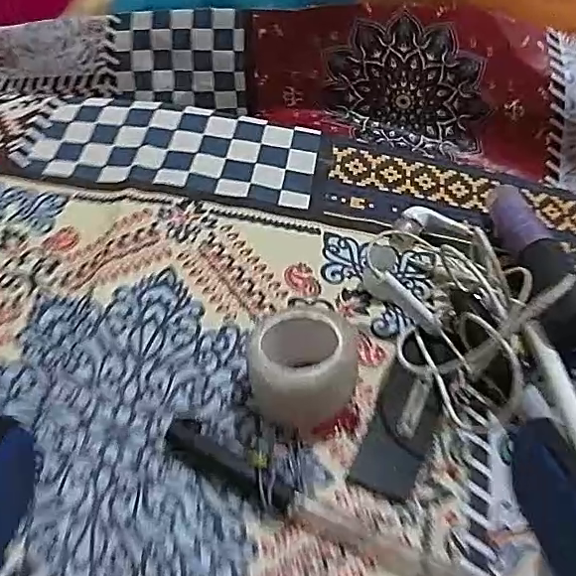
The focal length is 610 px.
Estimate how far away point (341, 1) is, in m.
0.373
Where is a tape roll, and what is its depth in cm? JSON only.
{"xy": [313, 380], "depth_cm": 19.1}
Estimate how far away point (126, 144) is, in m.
0.298
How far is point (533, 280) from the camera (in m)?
0.237
